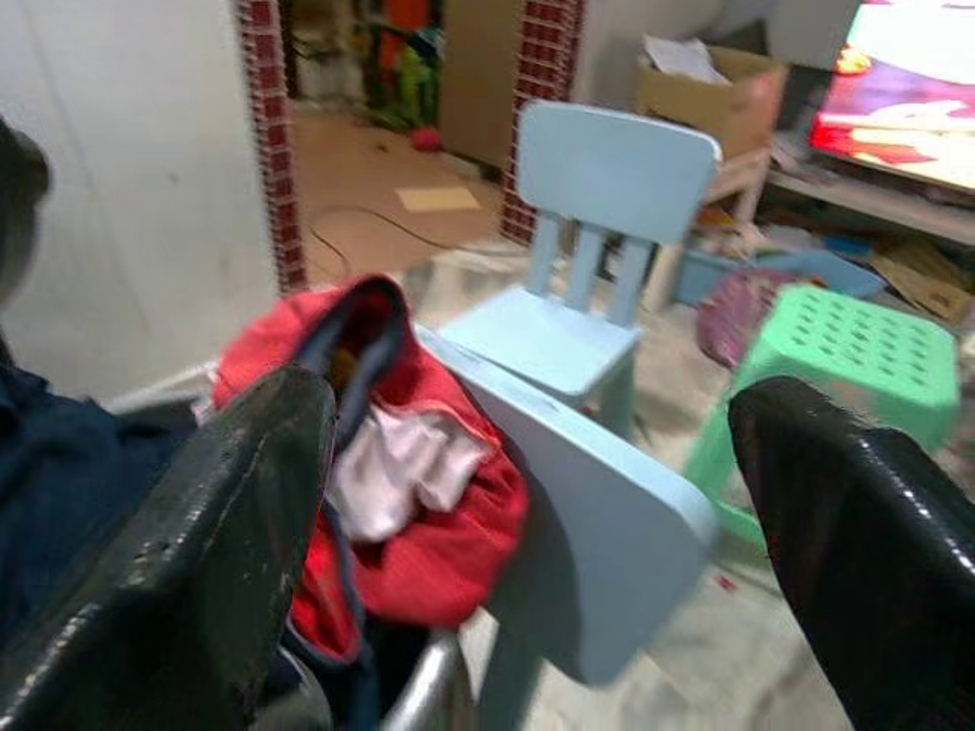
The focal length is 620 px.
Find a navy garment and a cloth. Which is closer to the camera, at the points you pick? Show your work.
Navy garment: at (79, 465), depth: about 32.7 cm
Cloth: at (407, 460), depth: about 36.0 cm
Compare the depths: 32.7 < 36.0
Closer: navy garment
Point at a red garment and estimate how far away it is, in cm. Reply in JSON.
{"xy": [428, 577], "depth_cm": 33.6}
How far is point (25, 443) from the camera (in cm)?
31.5
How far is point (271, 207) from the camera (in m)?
1.199
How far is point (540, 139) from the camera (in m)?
1.118
